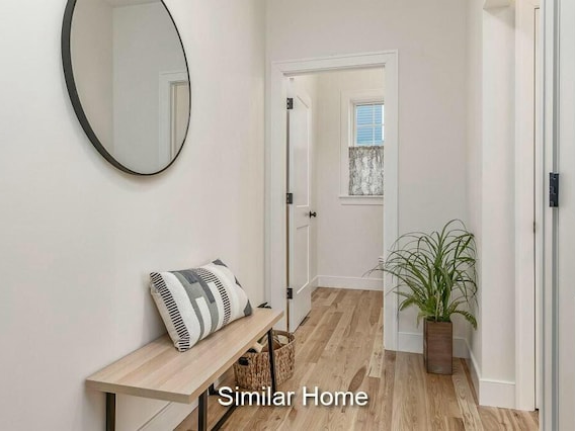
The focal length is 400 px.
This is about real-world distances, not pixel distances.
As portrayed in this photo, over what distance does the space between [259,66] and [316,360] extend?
2106 millimetres

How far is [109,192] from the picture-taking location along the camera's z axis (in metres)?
1.42

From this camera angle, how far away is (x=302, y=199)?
356 cm

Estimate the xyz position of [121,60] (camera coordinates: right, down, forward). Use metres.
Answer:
(-0.62, -0.58, 1.48)

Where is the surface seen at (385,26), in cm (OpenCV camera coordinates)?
(69, -133, 283)

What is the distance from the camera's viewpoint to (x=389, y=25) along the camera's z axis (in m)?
2.82

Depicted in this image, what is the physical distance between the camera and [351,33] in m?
2.88

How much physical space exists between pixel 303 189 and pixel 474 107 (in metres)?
1.64

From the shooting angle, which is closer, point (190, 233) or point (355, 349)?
point (190, 233)

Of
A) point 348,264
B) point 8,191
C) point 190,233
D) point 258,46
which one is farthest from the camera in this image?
point 348,264

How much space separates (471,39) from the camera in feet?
8.10

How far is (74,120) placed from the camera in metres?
1.26

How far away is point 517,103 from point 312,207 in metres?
2.63

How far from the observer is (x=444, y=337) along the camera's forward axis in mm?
2432

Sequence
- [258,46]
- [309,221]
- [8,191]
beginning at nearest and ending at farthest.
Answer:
[8,191] → [258,46] → [309,221]

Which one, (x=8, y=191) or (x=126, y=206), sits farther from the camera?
(x=126, y=206)

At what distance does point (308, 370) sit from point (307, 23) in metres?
2.44

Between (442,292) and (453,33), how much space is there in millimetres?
1721

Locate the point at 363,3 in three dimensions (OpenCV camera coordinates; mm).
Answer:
(546, -1517, 2872)

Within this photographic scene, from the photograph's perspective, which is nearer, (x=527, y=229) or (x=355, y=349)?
(x=527, y=229)

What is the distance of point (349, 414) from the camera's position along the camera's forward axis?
1.96m

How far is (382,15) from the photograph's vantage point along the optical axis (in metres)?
2.83

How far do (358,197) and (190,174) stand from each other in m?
3.05
